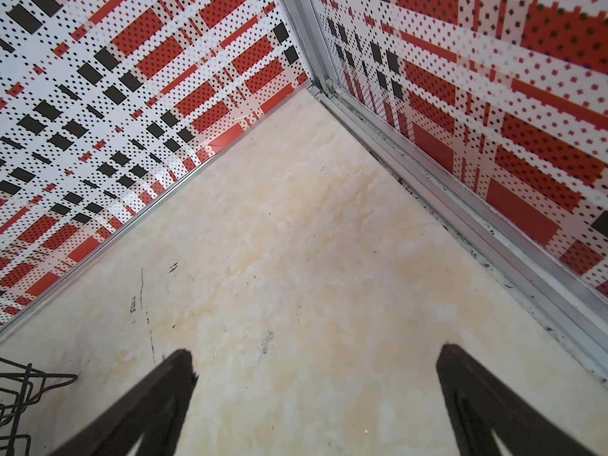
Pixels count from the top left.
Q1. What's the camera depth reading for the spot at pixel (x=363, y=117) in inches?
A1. 15.8 inches.

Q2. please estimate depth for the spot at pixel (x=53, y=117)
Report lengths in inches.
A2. 15.0 inches.

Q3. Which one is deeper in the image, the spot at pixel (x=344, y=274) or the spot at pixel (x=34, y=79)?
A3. The spot at pixel (x=34, y=79).

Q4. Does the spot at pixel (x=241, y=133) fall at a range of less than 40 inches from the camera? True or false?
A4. True.

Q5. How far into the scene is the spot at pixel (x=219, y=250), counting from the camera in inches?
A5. 13.6 inches.

